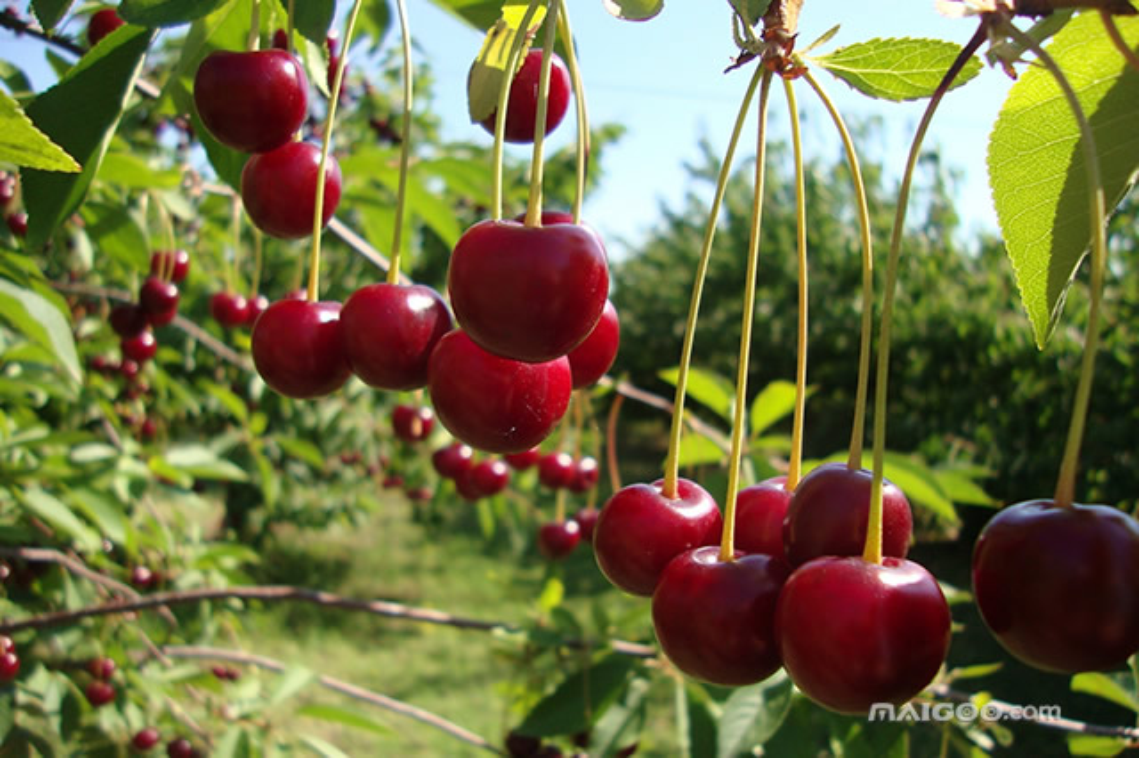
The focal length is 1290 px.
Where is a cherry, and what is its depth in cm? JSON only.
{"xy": [862, 630], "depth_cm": 16.1}
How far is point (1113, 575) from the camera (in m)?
0.16
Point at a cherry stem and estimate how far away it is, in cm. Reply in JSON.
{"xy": [888, 294], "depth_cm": 16.2}
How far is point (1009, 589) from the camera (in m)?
0.16
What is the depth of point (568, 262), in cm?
17.9
